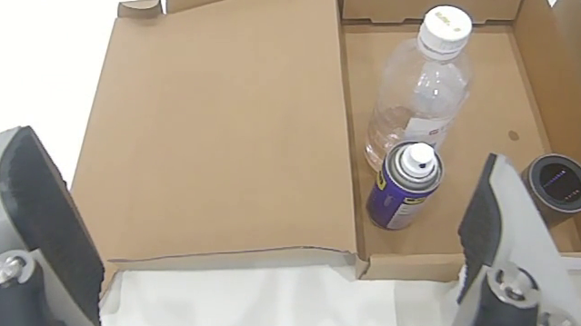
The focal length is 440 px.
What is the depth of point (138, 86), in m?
0.47
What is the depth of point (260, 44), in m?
0.45
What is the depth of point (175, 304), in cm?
37.4
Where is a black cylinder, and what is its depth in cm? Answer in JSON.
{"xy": [559, 188], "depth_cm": 35.0}
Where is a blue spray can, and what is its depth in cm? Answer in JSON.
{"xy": [405, 183], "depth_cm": 31.6}
